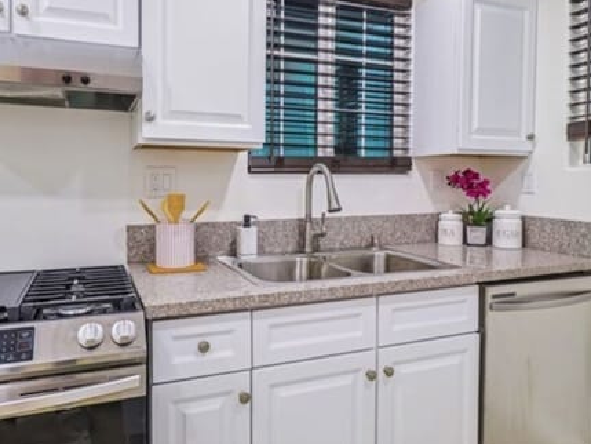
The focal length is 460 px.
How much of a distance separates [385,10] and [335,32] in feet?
1.04

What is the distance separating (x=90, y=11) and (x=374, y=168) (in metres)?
1.46

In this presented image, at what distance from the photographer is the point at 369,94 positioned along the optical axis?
2.32 m

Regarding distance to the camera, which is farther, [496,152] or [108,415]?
[496,152]

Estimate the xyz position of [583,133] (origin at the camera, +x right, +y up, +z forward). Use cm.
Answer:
(125, 39, 209)

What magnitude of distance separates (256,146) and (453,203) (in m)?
1.27

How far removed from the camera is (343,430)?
1.60m

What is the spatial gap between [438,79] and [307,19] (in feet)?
2.23

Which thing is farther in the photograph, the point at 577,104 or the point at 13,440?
the point at 577,104

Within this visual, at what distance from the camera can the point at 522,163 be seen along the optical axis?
2.39 meters

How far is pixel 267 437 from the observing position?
1.48 meters

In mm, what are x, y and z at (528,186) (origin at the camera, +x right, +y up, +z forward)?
(1138, 178, 2356)

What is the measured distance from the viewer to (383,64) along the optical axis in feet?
7.66

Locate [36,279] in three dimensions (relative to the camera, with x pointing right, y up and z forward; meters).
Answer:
(-0.88, -0.19, 1.52)

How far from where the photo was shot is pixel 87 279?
1.54 m

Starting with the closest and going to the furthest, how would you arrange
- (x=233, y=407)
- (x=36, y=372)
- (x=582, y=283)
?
(x=36, y=372) < (x=233, y=407) < (x=582, y=283)

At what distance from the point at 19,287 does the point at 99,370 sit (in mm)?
498

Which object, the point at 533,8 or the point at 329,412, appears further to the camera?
the point at 533,8

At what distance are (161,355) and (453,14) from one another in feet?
6.23

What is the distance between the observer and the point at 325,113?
7.29 feet

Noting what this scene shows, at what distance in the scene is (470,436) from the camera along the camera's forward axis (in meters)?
1.84

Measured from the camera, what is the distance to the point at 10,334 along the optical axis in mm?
1090

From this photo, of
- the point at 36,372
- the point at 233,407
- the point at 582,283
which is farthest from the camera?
the point at 582,283
